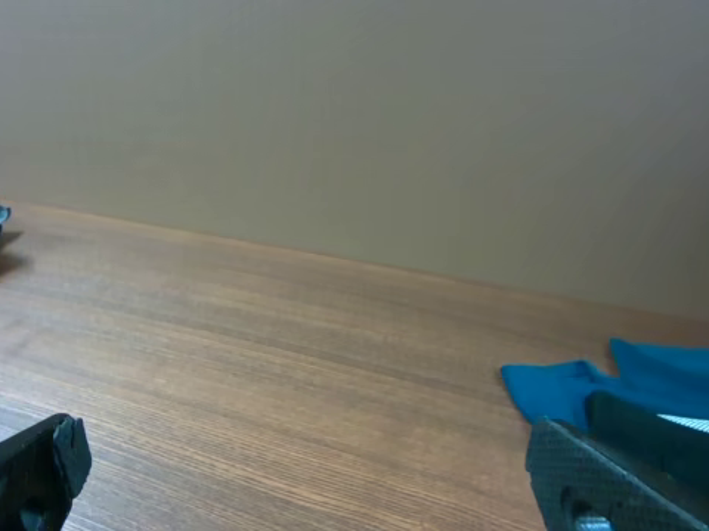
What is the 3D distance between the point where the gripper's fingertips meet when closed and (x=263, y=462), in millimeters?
253

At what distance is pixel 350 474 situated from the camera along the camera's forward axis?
12.68 inches

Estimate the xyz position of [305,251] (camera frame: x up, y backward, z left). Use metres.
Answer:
(0.019, -0.657, 0.069)

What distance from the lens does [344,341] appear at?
46.6cm

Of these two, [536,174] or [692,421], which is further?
[536,174]

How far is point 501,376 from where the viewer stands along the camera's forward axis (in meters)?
0.443

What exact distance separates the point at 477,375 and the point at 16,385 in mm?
387

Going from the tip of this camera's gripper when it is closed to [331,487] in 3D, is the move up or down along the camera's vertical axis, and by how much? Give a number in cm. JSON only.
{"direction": "down", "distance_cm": 11.0}

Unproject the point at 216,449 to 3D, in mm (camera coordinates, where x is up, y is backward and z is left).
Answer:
(-128, -326, 96)

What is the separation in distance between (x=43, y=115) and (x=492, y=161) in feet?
2.046

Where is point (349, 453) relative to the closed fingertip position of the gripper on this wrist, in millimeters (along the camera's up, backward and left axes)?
(-98, -244, -5)

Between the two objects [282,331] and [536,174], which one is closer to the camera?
[282,331]

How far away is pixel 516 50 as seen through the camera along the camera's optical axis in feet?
1.674

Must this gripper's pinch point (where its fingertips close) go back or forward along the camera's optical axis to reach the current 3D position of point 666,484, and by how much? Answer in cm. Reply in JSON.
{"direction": "back", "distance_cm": 2.4}

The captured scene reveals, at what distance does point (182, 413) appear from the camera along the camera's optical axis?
0.353 m

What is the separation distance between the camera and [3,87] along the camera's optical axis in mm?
649

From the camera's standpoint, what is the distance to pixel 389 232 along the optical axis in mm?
621

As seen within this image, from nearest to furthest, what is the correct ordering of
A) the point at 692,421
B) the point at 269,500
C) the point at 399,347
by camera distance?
the point at 269,500 < the point at 692,421 < the point at 399,347

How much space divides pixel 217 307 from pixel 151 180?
275mm

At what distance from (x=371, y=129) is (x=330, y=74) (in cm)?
7.9

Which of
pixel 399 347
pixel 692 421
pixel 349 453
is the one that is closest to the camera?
pixel 349 453

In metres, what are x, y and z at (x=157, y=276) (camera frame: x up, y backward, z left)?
(-0.013, -0.546, 0.233)

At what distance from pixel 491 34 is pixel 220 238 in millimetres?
418

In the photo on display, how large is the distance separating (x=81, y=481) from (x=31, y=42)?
0.739 metres

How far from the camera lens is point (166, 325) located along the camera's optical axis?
1.503 feet

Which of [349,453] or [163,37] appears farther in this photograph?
[163,37]

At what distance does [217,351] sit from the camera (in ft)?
1.403
